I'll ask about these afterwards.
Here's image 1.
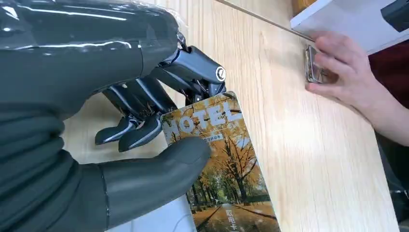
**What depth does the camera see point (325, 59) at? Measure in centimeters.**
30.0 centimetres

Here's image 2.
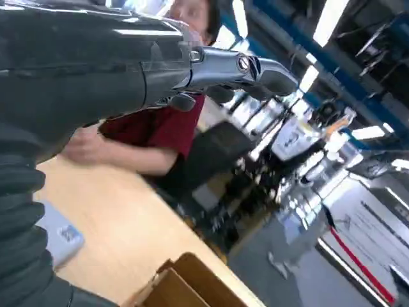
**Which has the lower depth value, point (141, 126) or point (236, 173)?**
Point (141, 126)

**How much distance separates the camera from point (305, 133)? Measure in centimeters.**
186.6 centimetres

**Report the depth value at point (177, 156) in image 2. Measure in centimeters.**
77.1 centimetres

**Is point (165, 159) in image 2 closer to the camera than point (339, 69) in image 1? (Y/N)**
N

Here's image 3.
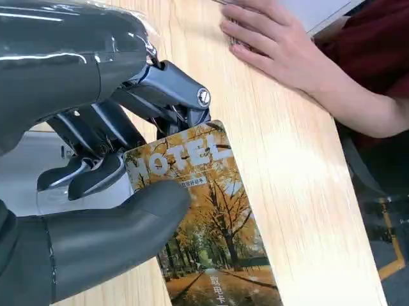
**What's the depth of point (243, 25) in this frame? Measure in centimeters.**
33.8 centimetres

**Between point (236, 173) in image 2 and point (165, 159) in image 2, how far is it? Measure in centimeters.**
168.5 centimetres

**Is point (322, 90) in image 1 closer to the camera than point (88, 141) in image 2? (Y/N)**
Y

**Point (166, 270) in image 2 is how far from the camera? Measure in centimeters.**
25.8 centimetres

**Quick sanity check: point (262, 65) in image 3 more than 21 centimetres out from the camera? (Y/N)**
Y

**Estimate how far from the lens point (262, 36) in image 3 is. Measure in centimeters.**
33.5 centimetres

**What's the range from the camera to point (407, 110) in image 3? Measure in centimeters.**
41.1 centimetres

